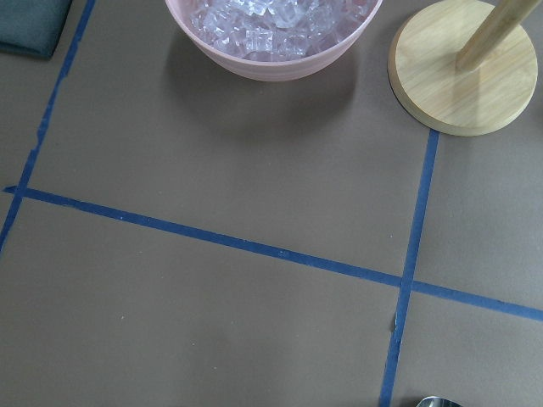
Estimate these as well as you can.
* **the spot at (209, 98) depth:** 41.8 centimeters.
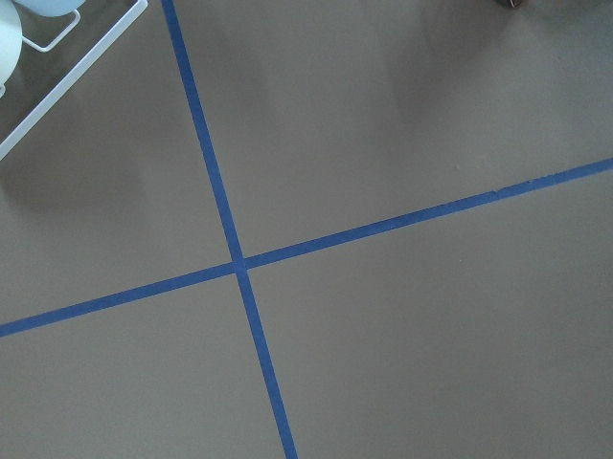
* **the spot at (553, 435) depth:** 39.5 centimeters.
